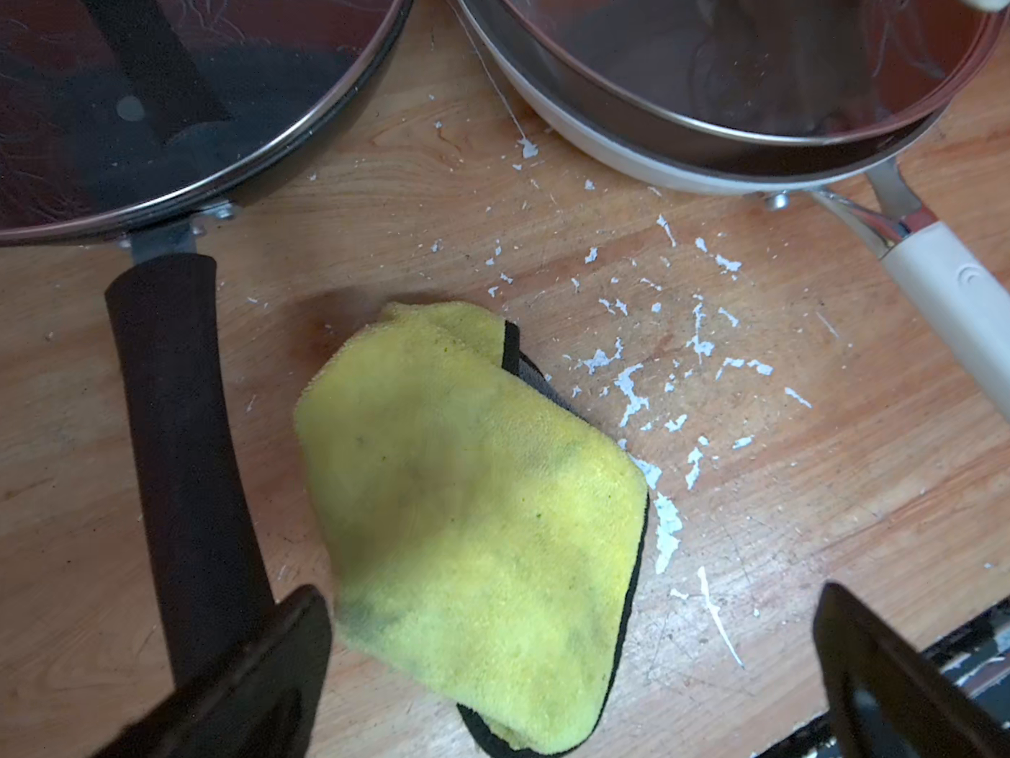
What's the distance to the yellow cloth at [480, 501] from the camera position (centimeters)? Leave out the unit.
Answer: 20.5
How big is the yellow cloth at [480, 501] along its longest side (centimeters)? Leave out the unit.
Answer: 18.2
